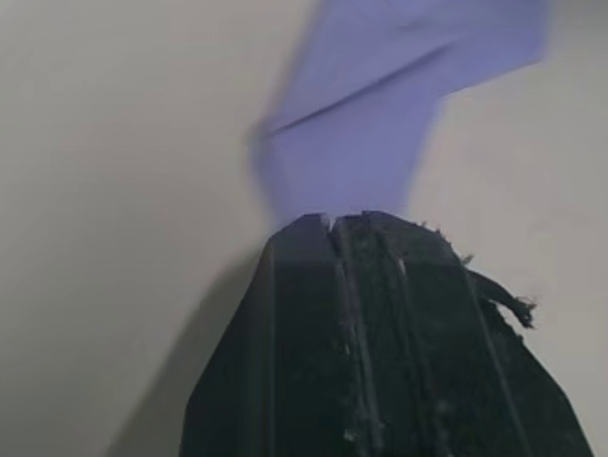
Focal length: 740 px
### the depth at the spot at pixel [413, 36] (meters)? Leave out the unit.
0.126

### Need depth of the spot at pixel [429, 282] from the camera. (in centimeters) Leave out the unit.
7.2

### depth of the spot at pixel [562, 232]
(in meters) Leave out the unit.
0.119

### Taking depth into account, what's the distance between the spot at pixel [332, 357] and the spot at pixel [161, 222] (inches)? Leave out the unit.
1.6

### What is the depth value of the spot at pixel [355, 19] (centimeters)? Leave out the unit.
12.4

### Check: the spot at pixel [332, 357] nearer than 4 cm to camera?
nope

